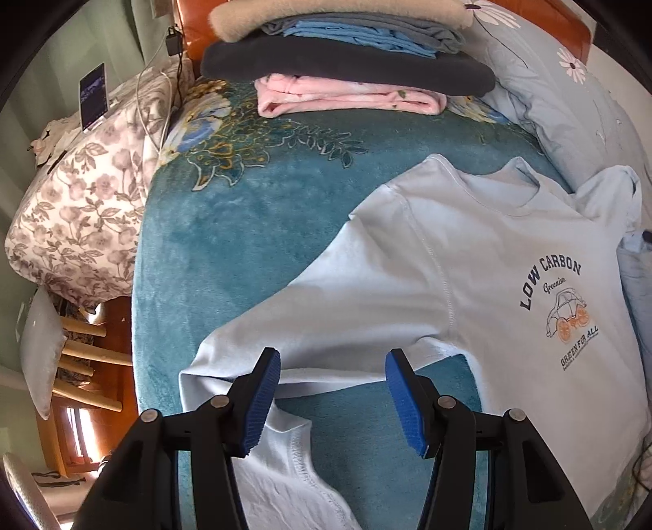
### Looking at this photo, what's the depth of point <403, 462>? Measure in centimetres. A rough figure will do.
14 centimetres

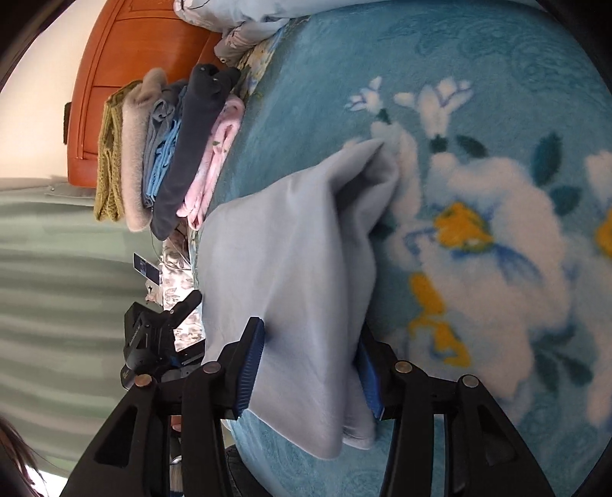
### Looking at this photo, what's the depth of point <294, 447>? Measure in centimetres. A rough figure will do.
16 centimetres

